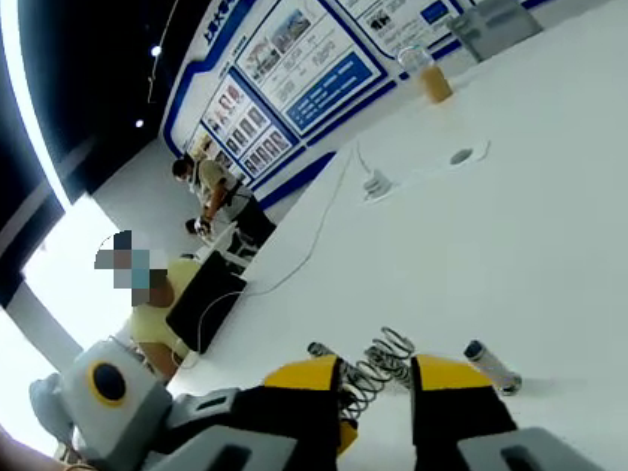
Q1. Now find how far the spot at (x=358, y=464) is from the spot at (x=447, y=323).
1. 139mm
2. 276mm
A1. 1

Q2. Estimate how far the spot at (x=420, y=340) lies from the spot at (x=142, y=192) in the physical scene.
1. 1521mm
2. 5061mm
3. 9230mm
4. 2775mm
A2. 2

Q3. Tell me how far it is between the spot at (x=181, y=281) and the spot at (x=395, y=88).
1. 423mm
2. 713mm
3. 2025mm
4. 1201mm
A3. 3

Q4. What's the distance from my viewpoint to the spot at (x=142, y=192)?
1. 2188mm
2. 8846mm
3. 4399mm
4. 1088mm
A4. 3

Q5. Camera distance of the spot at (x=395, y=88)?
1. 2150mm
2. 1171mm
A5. 1

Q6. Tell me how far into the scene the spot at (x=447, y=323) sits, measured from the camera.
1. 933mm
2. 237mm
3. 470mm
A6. 2

